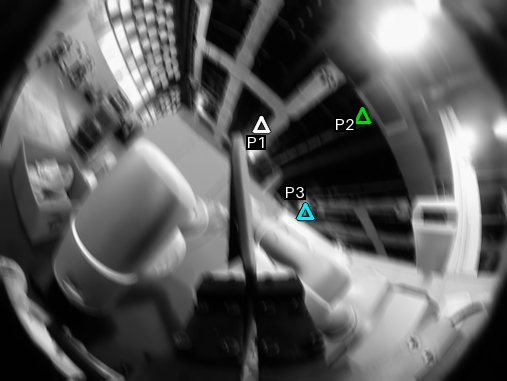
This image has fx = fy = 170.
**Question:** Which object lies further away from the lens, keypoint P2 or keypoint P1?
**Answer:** keypoint P1

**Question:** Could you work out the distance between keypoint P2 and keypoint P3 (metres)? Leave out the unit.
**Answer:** 5.95

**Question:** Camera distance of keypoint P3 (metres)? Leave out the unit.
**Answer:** 8.75

